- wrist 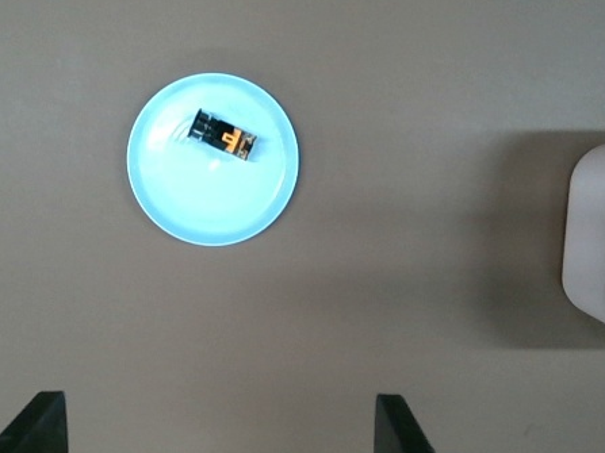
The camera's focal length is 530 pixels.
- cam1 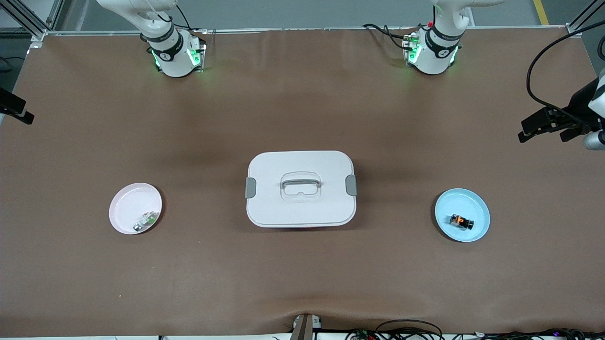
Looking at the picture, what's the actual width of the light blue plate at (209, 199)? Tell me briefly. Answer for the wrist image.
Around 18.8 cm, I'd say.
